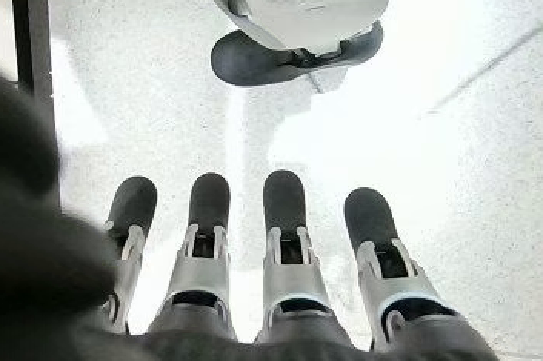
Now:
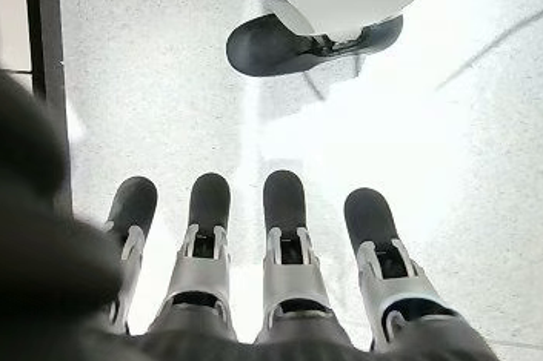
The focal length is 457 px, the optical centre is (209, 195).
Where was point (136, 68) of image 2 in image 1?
[123, 77]
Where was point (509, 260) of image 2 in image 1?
[490, 268]
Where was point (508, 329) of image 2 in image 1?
[490, 337]
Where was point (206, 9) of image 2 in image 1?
[192, 21]
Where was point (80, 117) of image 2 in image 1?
[69, 126]
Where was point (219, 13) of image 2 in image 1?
[203, 24]
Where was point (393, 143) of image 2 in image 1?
[374, 152]
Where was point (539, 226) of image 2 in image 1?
[519, 235]
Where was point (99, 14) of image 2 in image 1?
[86, 25]
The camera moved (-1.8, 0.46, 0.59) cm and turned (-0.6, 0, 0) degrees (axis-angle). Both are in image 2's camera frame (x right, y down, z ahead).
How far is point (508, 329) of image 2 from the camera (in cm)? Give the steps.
Match in image 1: (490, 337)
Lens distortion: small
With the camera's turn undone = (490, 337) rotated by (0.6, 0, 0) degrees = (489, 332)
Disparity in x = 489 − 508 = -19 px
Pixels from centre = 489 − 209 = 280 px
Depth = (focal length × move right − pixels from centre × move ahead) ÷ disparity = (457 × (-1.8) − 280 × 0.59) ÷ (-19) = (-822.6 − 165.2) ÷ (-19) = -987.8 ÷ (-19) = 52.0 cm
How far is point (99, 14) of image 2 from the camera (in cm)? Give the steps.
Match in image 1: (86, 25)
Lens distortion: small
With the camera's turn undone = (86, 25) rotated by (0.6, 0, 0) degrees = (86, 20)
Disparity in x = 86 − 99 = -13 px
Pixels from centre = 86 − 209 = -123 px
Depth = (focal length × move right − pixels from centre × move ahead) ÷ disparity = (457 × (-1.8) − (-123) × 0.59) ÷ (-13) = (-822.6 − (-72.57)) ÷ (-13) = -750.03 ÷ (-13) = 57.7 cm
